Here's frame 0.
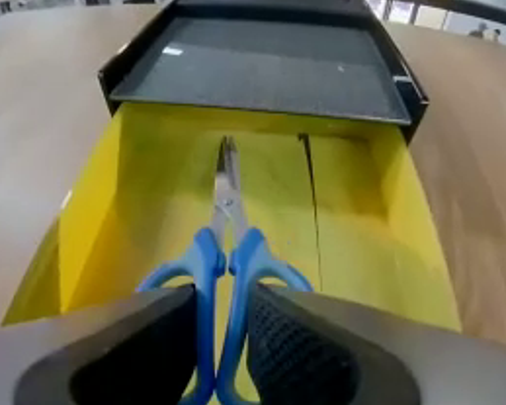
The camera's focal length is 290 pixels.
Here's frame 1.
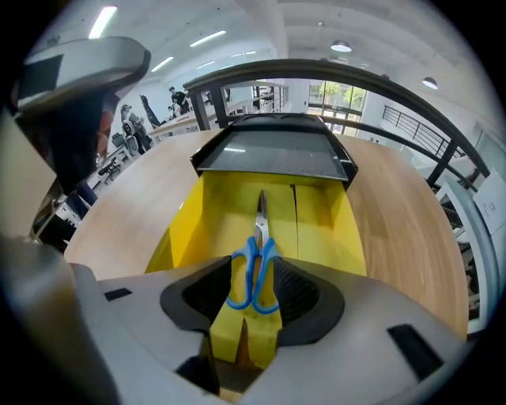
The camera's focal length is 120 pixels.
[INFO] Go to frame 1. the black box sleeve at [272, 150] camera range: 171 mm
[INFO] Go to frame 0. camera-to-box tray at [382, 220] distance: 194 mm
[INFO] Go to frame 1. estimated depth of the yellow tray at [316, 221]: 148 mm
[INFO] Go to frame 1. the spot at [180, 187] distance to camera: 226 mm
